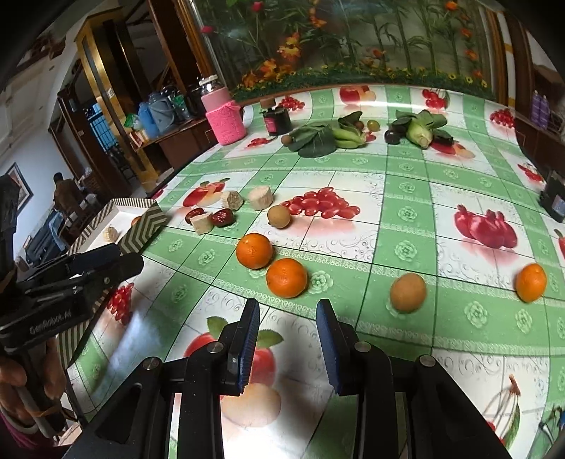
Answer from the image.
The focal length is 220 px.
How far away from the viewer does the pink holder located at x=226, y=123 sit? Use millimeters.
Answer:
447 mm
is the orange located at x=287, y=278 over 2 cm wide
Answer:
yes
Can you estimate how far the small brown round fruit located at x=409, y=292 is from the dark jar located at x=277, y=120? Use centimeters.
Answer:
43.0 cm
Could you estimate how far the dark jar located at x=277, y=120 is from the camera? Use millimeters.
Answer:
409 mm
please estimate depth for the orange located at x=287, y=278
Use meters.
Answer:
0.158 m
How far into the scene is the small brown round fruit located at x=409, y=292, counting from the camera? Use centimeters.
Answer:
12.6 cm
